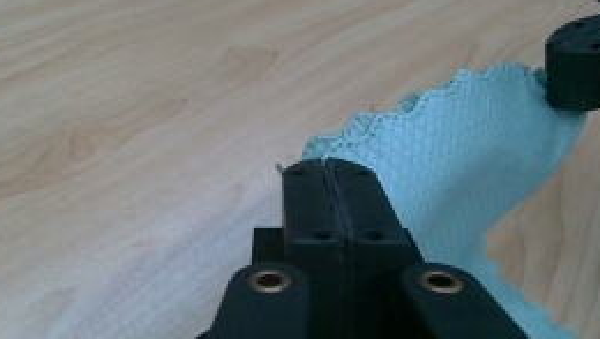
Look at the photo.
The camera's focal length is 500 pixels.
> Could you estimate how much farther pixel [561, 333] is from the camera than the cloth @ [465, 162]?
0.077 meters.
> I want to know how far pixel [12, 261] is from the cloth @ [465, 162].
0.164 meters.
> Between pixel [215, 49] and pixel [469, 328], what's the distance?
0.247 meters.
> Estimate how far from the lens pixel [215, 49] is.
0.283 meters.
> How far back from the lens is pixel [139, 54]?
0.266 meters.
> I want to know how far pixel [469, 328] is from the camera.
0.062 meters.
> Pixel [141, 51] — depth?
0.268 meters.
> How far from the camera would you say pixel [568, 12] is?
0.411 meters.
